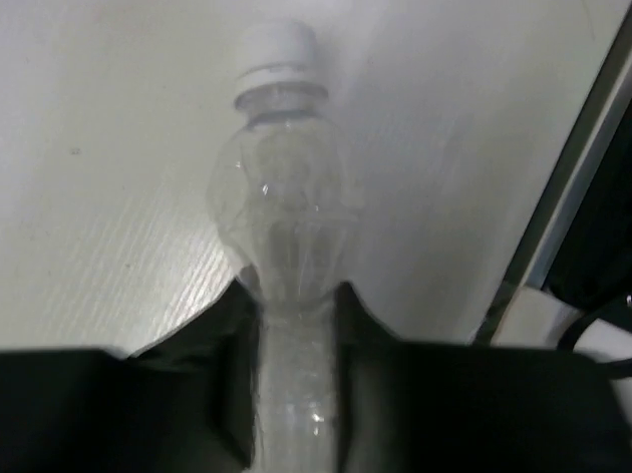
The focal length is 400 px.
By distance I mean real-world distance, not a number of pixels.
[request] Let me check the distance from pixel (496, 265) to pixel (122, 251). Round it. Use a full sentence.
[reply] The distance of pixel (496, 265) from pixel (122, 251) is about 16 cm.
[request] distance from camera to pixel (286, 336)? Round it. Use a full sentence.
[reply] The range from the camera to pixel (286, 336) is 15 cm.
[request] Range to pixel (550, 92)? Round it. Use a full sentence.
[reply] From the viewpoint of this photo, pixel (550, 92) is 18 cm away.
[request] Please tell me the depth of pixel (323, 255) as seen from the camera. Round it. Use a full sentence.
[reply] Looking through the camera, pixel (323, 255) is about 16 cm away.
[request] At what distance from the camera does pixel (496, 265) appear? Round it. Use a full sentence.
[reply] Pixel (496, 265) lies at roughly 18 cm from the camera.
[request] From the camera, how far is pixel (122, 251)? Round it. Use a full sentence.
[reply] The camera sees pixel (122, 251) at a depth of 16 cm.
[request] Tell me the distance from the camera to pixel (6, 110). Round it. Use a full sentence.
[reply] From the lens, pixel (6, 110) is about 16 cm away.
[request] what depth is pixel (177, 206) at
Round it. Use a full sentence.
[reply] Pixel (177, 206) sits 17 cm from the camera.
